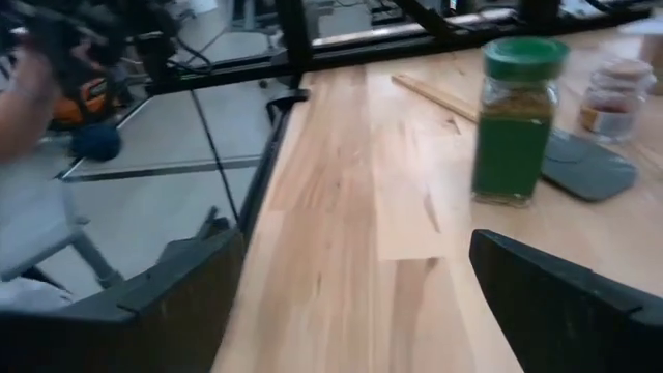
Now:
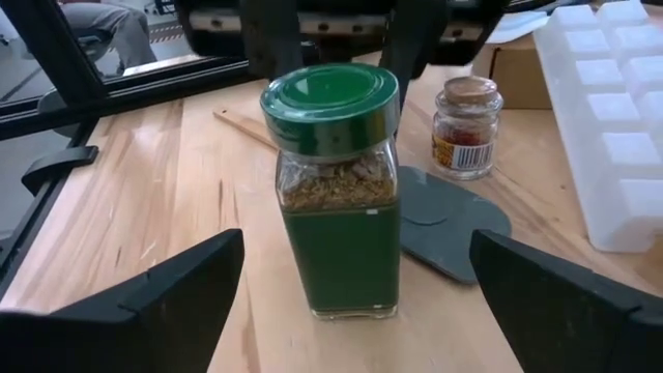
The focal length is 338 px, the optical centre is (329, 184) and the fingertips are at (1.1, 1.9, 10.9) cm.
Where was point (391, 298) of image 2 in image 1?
[529, 191]
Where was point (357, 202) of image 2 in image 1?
[527, 114]
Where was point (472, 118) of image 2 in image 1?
[622, 91]
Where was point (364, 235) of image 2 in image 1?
[526, 137]
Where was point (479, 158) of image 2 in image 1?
[621, 126]
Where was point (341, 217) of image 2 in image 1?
[515, 122]
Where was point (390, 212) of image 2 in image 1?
[547, 125]
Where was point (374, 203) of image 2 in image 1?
[537, 116]
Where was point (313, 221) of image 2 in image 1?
[498, 123]
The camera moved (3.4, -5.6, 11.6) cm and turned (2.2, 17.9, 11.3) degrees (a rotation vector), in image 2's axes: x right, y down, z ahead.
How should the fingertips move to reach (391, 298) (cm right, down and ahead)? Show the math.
Match in image 1: (529, 191)
Lens distortion: small
Without the rotation = (529, 191) rotated by (-2.2, -17.9, -11.3) degrees = (405, 177)
Shift in y = 177 - 298 = -121 px
Pixels from centre = 177 - 184 = -7 px
Depth = (focal length * move down - pixels from centre * move ahead) / shift = (338 * (-5.6) - (-7) * 11.6) / (-121) = (-1892.8 - (-81.2)) / (-121) = -1811.6 / (-121) = 15.0 cm
Right of the camera = (x - centre x) * depth / focal length = (391 - 329) * 15.0 / 338 = 2.8 cm
Down from the camera = (y - centre y) * depth / focal length = (298 - 184) * 15.0 / 338 = 5.1 cm
Offset = (right, down, depth) - fingertips = (2.8, 5.1, 15.0) - (1.1, 1.9, 10.9) = (1.7, 3.2, 4.1) cm
Between the fingers? no
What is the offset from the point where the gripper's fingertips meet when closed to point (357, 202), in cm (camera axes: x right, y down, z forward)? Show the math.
Match in image 1: (527, 114)
Lens distortion: small
Without the rotation = (527, 114) rotated by (-2.2, -17.9, -11.3) degrees = (390, 111)
Shift in y = 111 - 202 = -91 px
Pixels from centre = 111 - 184 = -73 px
Depth = (focal length * move down - pixels from centre * move ahead) / shift = (338 * (-5.6) - (-73) * 11.6) / (-91) = (-1892.8 - (-846.8)) / (-91) = -1046 / (-91) = 11.5 cm
Right of the camera = (x - centre x) * depth / focal length = (357 - 329) * 11.5 / 338 = 1.0 cm
Down from the camera = (y - centre y) * depth / focal length = (202 - 184) * 11.5 / 338 = 0.6 cm
Offset = (right, down, depth) - fingertips = (1.0, 0.6, 11.5) - (1.1, 1.9, 10.9) = (-0.1, -1.3, 0.6) cm
Between the fingers? maybe
